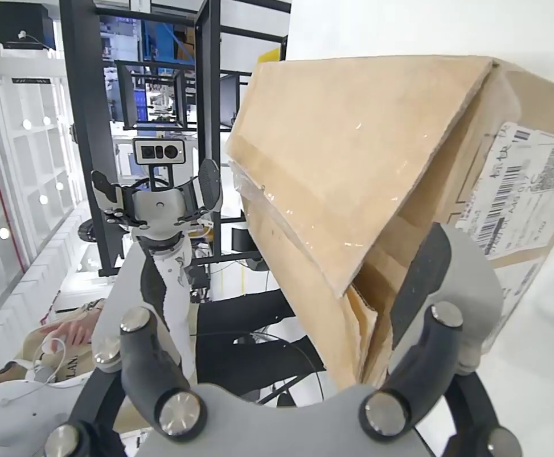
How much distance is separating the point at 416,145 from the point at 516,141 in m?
0.051

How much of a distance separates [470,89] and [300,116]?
145mm

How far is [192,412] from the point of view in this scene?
0.058m

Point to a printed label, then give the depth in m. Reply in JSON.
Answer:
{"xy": [532, 187], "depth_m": 0.147}

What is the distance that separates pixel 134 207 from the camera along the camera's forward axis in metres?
0.324

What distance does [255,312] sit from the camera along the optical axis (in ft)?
3.532

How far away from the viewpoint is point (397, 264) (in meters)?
0.160

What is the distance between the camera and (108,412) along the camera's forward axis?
2.87 inches

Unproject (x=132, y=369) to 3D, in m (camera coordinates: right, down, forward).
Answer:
(-0.034, 0.034, 0.069)

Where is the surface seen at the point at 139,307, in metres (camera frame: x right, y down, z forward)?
(-0.039, 0.023, 0.082)

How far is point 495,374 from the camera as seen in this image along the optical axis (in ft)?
0.850

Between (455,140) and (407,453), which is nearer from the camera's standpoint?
(407,453)

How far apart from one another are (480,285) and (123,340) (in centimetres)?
9.7

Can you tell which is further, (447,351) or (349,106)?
(349,106)

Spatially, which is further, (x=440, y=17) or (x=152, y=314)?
(x=440, y=17)

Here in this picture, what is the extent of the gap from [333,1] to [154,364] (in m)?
0.595

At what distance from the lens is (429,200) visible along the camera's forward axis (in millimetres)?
133

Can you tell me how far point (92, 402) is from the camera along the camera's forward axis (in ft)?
0.235
